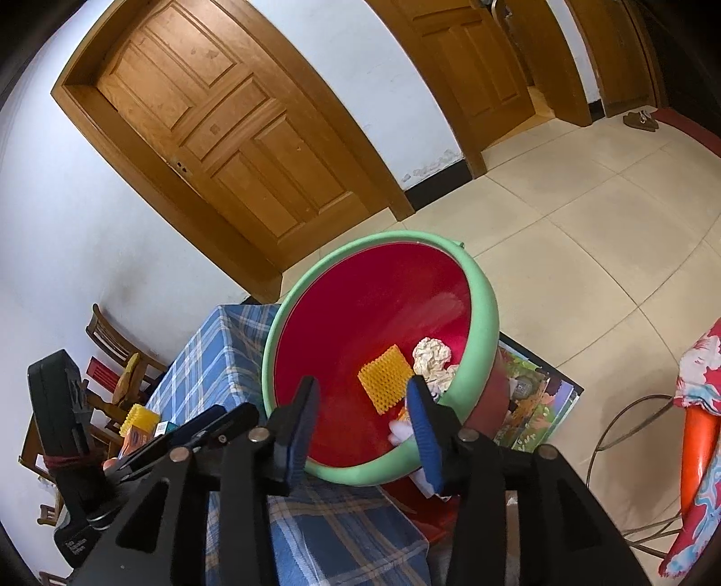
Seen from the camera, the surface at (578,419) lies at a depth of 0.45 m.
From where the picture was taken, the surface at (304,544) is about 0.13 m away.
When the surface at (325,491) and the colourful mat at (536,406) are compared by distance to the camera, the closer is the surface at (325,491).
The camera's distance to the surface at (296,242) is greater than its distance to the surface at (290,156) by 0.36 m.
